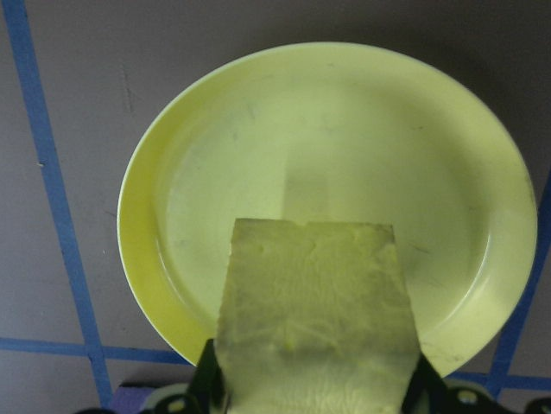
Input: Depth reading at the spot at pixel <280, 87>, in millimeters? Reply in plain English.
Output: The estimated depth of the spot at pixel <280, 87> from the camera is 166 millimeters.
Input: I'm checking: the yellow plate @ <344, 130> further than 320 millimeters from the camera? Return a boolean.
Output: False
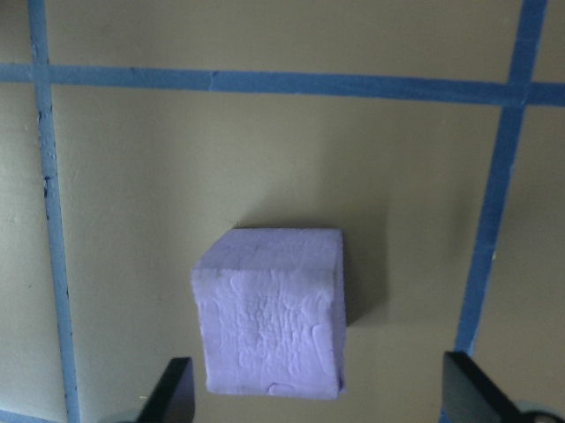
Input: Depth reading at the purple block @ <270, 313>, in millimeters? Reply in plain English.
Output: The estimated depth of the purple block @ <270, 313> from the camera is 183 millimeters.
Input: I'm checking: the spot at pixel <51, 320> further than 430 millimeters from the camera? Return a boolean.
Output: False
